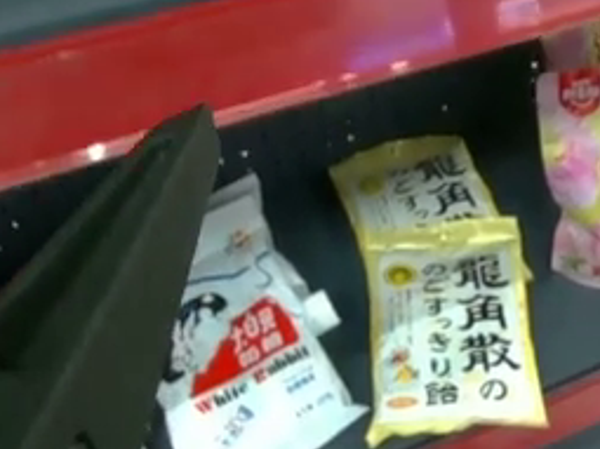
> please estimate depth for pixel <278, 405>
58.2 centimeters
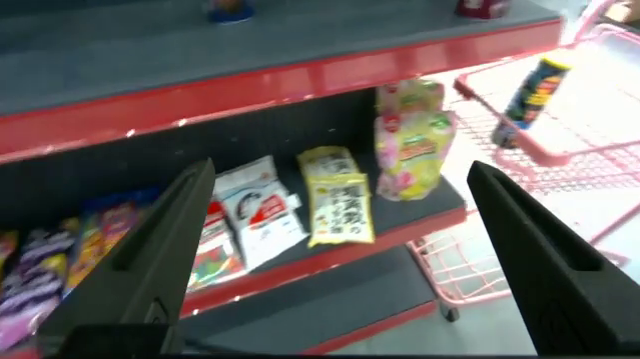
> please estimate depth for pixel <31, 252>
64.3 centimeters
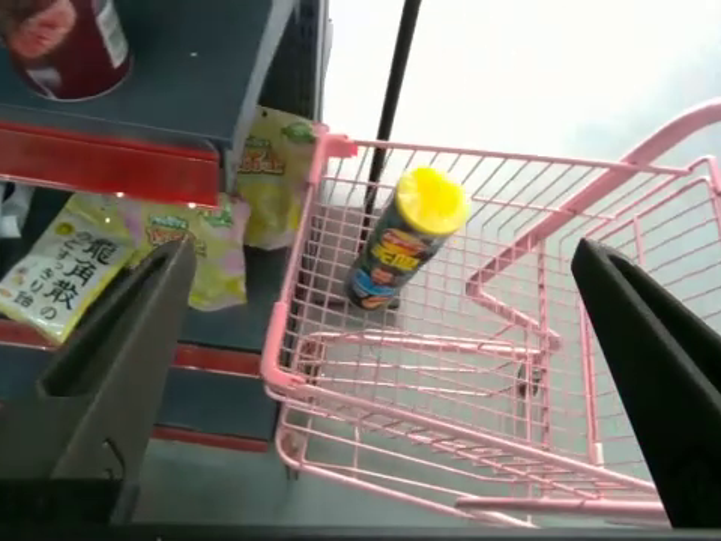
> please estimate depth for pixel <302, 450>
97.7 centimeters
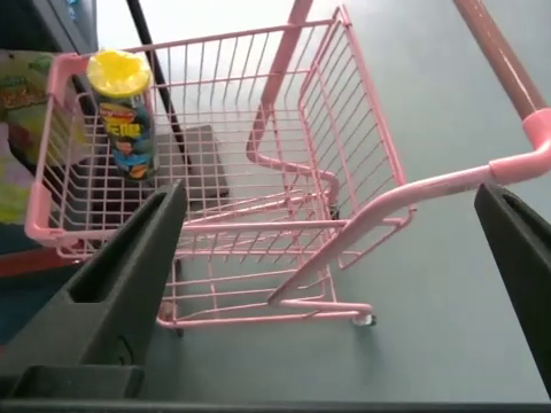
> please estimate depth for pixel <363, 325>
116.0 centimeters
